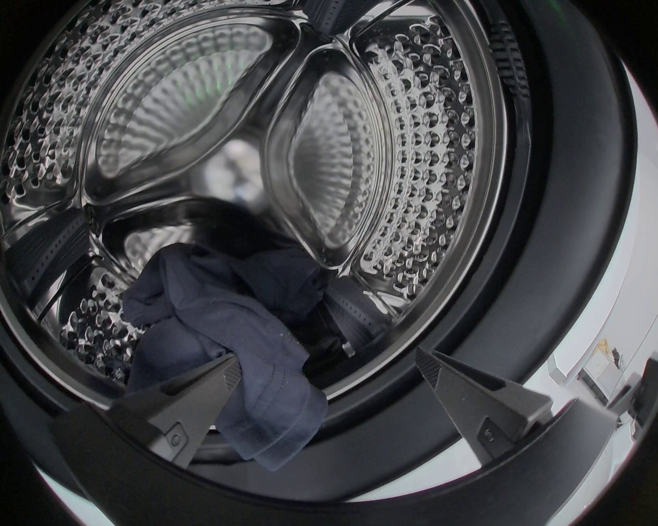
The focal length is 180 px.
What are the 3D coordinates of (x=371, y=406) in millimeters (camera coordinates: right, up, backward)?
(30, -102, -102)

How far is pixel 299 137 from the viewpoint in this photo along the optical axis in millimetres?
205

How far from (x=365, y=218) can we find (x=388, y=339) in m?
0.242

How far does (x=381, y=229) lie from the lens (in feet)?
1.045

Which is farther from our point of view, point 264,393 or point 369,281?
point 369,281

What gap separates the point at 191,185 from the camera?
17.6cm

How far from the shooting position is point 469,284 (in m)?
0.099

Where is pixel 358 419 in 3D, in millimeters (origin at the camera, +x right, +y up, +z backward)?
(21, -109, -98)

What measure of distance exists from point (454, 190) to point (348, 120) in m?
0.193

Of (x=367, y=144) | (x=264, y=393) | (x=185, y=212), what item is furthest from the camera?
(x=367, y=144)

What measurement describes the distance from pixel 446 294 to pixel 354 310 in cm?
15.9

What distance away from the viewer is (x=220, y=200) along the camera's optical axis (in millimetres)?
203

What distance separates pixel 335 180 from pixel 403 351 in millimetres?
262

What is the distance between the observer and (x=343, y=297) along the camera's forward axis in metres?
0.282

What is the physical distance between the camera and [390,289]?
0.286 metres

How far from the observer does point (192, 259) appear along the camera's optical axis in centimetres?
12.7

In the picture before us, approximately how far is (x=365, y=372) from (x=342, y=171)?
0.284m

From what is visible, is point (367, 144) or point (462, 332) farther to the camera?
point (367, 144)

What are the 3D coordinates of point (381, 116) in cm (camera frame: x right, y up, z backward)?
(8.8, 24.0, -23.5)

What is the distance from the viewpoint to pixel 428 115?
18.4 cm

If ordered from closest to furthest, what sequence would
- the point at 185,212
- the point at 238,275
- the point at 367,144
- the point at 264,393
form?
the point at 264,393
the point at 238,275
the point at 185,212
the point at 367,144

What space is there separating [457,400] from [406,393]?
0.058 m
